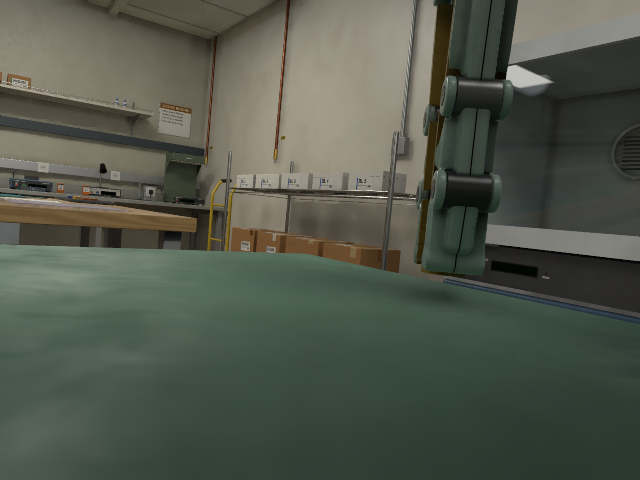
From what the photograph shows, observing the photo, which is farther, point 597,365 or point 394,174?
point 394,174

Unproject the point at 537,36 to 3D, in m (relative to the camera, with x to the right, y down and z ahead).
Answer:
(0.964, -0.902, 2.130)

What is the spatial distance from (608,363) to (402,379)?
88 millimetres

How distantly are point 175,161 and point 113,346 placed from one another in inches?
184.74

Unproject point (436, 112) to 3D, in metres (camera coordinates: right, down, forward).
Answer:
(0.076, -0.083, 0.313)

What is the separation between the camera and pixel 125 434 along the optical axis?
88 millimetres

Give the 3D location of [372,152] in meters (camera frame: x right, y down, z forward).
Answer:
(0.324, -0.540, 2.969)

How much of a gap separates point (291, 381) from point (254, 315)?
2.93 inches

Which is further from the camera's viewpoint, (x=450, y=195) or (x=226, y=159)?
(x=226, y=159)

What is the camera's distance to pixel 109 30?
447.9 cm

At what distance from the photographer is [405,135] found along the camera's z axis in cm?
275.0

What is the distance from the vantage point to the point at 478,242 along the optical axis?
0.878ft

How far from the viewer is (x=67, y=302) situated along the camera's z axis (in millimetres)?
188

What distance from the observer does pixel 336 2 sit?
3.330m

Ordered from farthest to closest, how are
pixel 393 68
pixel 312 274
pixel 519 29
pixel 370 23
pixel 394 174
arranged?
pixel 370 23 → pixel 393 68 → pixel 519 29 → pixel 394 174 → pixel 312 274

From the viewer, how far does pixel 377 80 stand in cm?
296.0

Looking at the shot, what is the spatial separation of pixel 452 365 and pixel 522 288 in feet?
4.639

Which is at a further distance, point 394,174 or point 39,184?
point 39,184

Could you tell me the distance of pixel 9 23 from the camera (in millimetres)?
4027

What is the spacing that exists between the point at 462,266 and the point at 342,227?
2.908 m

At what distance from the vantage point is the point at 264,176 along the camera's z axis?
9.800 ft

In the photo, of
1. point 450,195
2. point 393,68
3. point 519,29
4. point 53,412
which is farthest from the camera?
point 393,68

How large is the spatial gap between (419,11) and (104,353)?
9.692 ft
